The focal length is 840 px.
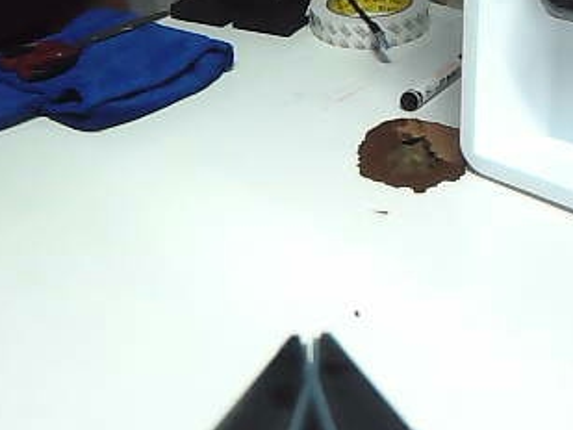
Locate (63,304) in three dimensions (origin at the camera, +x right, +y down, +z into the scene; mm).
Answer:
(-129, 52, 499)

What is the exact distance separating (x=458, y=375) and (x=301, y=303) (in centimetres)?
9.9

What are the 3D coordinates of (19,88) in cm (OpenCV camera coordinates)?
(-22.8, -10.9, 71.6)

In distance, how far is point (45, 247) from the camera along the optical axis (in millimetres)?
550

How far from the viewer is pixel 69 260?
0.536m

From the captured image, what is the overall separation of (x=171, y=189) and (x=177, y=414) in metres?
0.207

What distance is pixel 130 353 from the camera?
18.12 inches

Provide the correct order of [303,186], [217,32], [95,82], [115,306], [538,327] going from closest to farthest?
[538,327], [115,306], [303,186], [95,82], [217,32]

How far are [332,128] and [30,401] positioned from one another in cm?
31.2

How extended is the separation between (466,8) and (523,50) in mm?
49

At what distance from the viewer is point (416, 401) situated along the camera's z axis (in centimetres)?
41.5

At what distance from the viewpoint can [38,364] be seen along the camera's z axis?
0.461 m

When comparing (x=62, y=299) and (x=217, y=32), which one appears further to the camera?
(x=217, y=32)

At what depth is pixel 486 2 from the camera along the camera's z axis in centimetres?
50.8

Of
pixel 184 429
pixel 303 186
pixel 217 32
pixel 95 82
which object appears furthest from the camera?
pixel 217 32

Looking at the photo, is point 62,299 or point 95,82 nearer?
point 62,299

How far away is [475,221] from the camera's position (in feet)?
1.744

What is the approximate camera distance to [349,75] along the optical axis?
73.1cm

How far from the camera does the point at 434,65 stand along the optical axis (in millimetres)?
730

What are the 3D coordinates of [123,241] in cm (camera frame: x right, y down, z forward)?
(-10.4, 1.7, 54.5)

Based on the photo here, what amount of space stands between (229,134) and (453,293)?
24.8 centimetres

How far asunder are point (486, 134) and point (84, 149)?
305mm
